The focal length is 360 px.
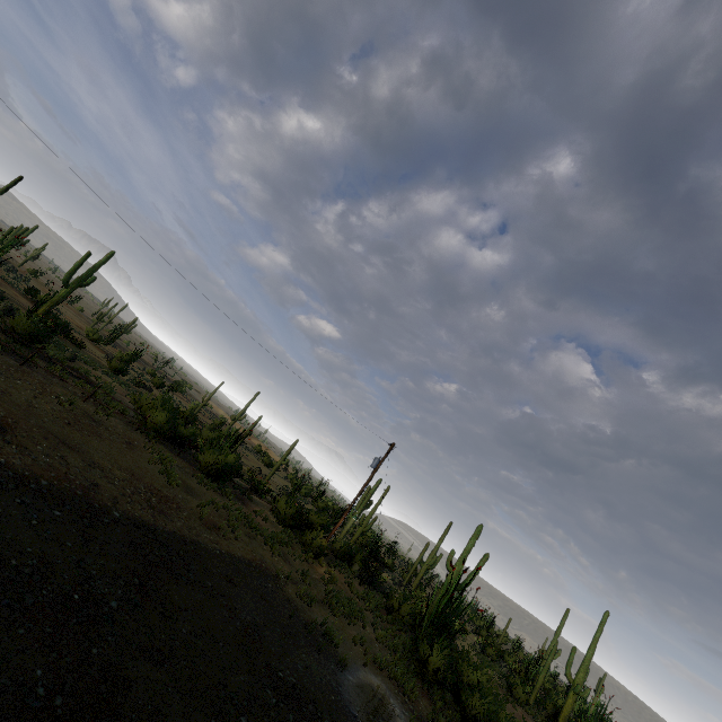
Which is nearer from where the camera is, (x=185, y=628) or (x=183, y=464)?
(x=185, y=628)

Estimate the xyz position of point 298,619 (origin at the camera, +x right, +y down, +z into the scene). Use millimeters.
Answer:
(-2003, 8281, 11547)

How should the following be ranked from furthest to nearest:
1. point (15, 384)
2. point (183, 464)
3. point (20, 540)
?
point (183, 464) > point (15, 384) > point (20, 540)

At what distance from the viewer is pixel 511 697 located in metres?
26.7

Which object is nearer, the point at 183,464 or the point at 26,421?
the point at 26,421

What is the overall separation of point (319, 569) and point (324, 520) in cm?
473

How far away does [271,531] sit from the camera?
18500 mm

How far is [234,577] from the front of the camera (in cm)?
1089

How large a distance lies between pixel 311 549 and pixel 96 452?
1251cm

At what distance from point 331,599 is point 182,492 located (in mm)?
7720

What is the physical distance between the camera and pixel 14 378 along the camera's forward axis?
12055mm

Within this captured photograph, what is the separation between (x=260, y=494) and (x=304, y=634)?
15865 mm

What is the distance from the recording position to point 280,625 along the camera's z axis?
10242 mm

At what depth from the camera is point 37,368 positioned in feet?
49.1

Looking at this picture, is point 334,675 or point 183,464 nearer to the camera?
point 334,675

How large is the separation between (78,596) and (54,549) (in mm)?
1076

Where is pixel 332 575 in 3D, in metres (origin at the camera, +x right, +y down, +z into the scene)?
(-1.52, 11.39, 19.12)

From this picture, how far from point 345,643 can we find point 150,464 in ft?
32.7

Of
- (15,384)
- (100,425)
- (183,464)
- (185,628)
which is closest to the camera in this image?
(185,628)

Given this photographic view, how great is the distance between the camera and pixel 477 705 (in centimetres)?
1366

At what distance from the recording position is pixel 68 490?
8.12 m

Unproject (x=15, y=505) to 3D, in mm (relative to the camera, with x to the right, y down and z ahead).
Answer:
(-6106, 2560, 6375)

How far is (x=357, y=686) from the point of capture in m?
10.4
